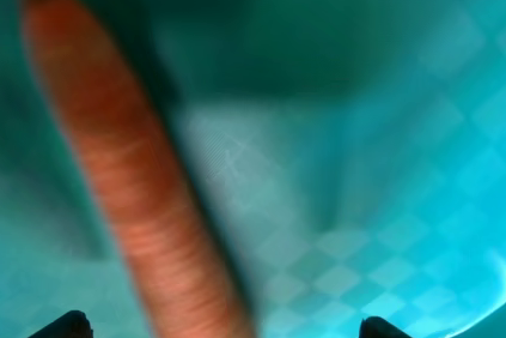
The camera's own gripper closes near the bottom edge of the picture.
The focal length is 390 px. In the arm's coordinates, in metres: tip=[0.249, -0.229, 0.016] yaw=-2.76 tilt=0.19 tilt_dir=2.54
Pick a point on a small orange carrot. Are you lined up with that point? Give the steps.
Small orange carrot: pixel (152, 228)
Spot straight below the gripper: (217, 285)
Gap right in the image ≈ -0.015 m
Gap up in the image ≈ 0.021 m
Image right, in the arm's axes = (cos(yaw), sin(yaw)) = (cos(-2.76), sin(-2.76)) = (-0.928, -0.372)
Image up, in the arm's axes = (-sin(yaw), cos(yaw)) = (0.372, -0.928)
Move = gap right × image right + gap up × image up = -0.015 × (-0.928, -0.372) + 0.021 × (0.372, -0.928) = (0.022, -0.014) m
Target = tip + move = (0.249, -0.229) + (0.022, -0.014) = (0.271, -0.243) m
Length of the move = √(0.022² + (-0.014)²) = 0.026 m
Lined up (within 0.02 m)? 0.026 ≥ 0.02, so no
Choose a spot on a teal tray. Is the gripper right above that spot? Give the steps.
Teal tray: pixel (416, 157)
Spot straight below the gripper: (217, 285)
Gap right in the image ≈ 0.051 m
Gap up in the image ≈ 0.035 m
Image right, in the arm's axes = (cos(yaw), sin(yaw)) = (cos(-2.76), sin(-2.76)) = (-0.928, -0.372)
Image up, in the arm's axes = (-sin(yaw), cos(yaw)) = (0.372, -0.928)
Move = gap right × image right + gap up × image up = 0.051 × (-0.928, -0.372) + 0.035 × (0.372, -0.928) = (-0.034, -0.051) m
Target = tip + move = (0.249, -0.229) + (-0.034, -0.051) = (0.215, -0.280) m
Length of the move = √((-0.034)² + (-0.051)²) = 0.061 m
Lined up (within 0.02 m)? 0.061 ≥ 0.02, so no
